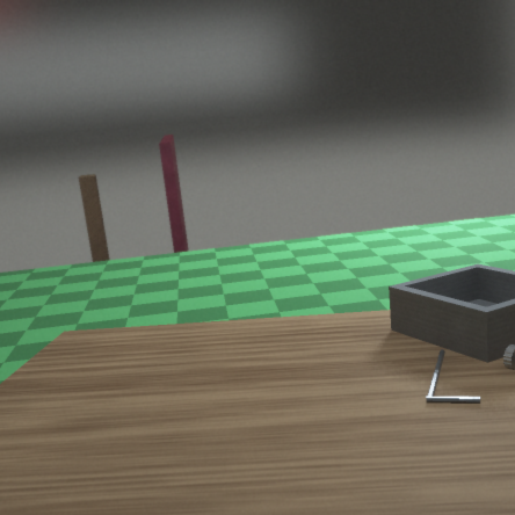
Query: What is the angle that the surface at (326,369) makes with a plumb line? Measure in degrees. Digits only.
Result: 90
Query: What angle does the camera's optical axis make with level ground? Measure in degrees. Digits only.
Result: 12
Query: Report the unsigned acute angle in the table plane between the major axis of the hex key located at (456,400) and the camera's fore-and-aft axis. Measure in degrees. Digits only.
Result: 19
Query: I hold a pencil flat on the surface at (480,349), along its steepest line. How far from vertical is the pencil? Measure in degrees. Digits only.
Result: 0
